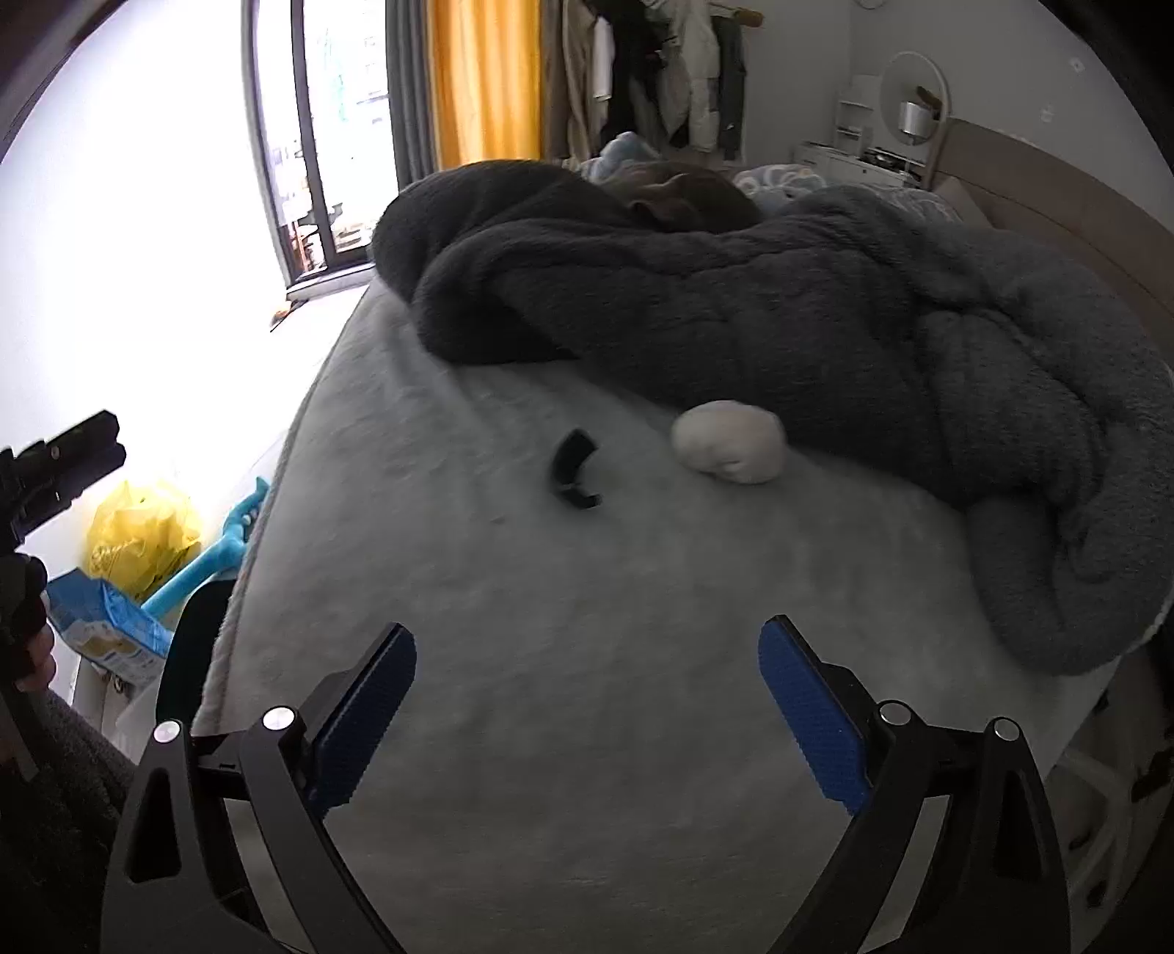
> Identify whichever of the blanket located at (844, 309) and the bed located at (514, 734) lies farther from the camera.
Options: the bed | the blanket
the blanket
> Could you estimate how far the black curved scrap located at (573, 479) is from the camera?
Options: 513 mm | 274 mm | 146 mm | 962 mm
274 mm
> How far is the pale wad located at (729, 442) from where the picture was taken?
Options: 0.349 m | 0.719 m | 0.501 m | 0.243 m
0.243 m
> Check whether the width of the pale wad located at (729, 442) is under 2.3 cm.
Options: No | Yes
No
